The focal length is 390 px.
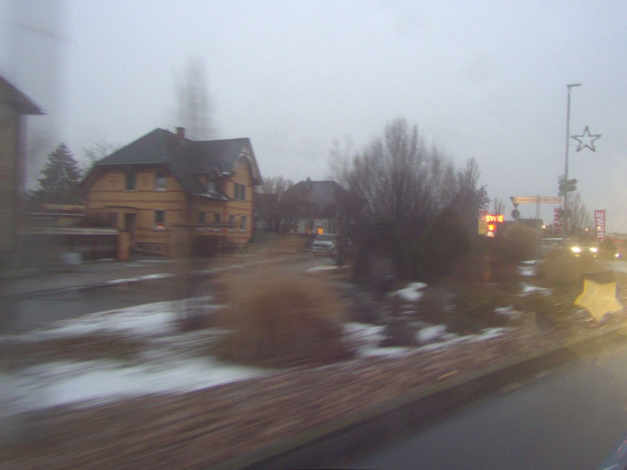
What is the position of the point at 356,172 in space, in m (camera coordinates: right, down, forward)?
(1.91, -2.66, 17.15)

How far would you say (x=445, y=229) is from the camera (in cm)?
1149

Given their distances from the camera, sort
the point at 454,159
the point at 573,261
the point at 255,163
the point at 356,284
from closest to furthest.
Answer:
the point at 356,284 → the point at 573,261 → the point at 454,159 → the point at 255,163

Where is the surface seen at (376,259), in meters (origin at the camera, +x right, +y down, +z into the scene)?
(1.47, 0.54, 8.93)

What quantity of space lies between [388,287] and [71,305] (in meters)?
7.76

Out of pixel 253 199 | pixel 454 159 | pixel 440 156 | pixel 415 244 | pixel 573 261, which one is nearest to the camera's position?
pixel 573 261

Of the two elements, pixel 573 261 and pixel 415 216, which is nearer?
pixel 573 261

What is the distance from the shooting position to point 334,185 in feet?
59.5

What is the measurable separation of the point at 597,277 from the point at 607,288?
40 cm

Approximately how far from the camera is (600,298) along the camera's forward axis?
7.91 m

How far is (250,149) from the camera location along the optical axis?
119 ft

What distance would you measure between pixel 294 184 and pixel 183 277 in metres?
39.6

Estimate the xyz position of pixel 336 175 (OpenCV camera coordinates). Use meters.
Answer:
(1.10, -2.75, 18.49)

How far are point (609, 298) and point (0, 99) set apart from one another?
10.9m

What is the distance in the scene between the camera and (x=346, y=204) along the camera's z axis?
19.5 metres

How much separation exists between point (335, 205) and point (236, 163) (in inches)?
770

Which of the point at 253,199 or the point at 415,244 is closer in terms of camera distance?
the point at 415,244

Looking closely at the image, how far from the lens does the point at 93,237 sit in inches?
868

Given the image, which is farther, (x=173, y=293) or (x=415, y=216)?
(x=415, y=216)

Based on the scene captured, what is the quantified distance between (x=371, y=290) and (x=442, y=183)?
9.96 m

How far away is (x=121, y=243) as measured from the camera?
23735mm

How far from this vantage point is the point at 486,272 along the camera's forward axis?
28.5ft

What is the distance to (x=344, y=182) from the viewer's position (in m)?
17.3
